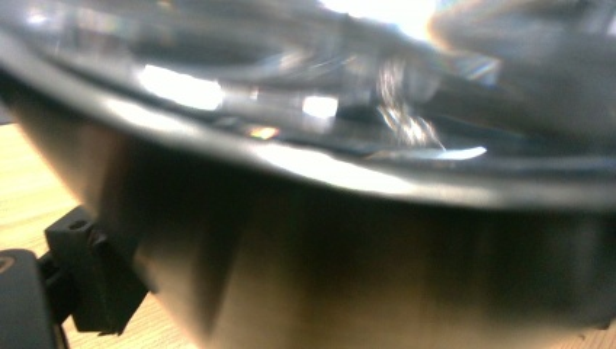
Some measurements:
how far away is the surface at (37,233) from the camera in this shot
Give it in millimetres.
264mm.
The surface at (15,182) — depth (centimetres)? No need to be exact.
30cm.
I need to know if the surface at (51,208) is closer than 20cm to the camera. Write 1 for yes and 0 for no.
0
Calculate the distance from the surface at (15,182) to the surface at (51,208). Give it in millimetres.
57mm.
